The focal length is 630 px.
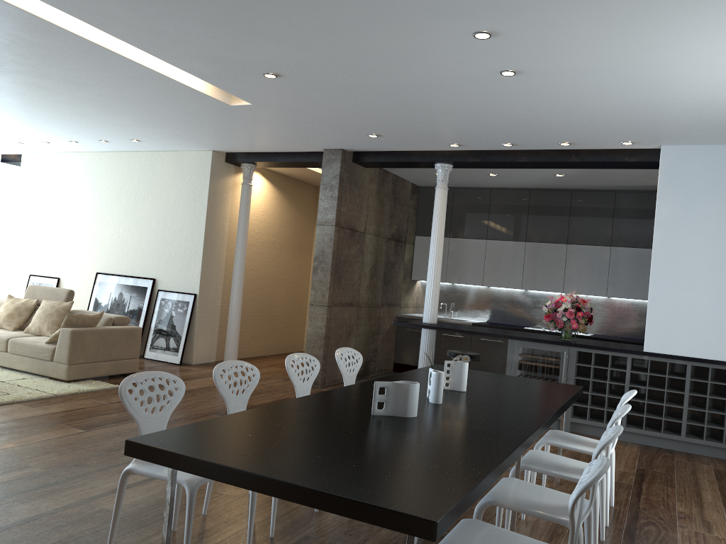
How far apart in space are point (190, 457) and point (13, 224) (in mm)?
11108

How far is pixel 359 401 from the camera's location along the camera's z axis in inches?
134

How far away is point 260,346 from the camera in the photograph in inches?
399

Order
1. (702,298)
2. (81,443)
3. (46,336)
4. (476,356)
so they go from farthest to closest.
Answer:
(46,336)
(476,356)
(702,298)
(81,443)

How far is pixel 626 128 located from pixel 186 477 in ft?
16.1

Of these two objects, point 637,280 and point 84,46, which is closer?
point 84,46

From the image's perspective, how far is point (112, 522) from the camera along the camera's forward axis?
2.88 m

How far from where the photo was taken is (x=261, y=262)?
32.8 feet

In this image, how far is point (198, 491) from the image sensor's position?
3854 mm

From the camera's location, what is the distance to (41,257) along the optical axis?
10.2 meters

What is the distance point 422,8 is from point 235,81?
7.48 feet

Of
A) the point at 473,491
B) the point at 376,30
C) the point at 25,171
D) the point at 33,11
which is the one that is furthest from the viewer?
the point at 25,171

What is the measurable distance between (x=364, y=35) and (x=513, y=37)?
0.96 meters

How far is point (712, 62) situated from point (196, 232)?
664 cm

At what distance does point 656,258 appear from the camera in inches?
245

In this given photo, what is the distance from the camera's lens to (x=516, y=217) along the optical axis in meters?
9.53

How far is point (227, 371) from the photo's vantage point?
12.0 ft

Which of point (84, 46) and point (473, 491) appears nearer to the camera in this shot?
point (473, 491)

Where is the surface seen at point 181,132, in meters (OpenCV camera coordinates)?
(-2.22, -1.72, 7.72)

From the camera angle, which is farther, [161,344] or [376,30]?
[161,344]

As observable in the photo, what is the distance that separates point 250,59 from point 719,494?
4.91m

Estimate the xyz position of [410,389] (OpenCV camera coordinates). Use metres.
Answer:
(0.24, 0.58, 3.11)

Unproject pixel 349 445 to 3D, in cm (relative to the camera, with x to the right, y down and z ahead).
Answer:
(-5, 69, 248)
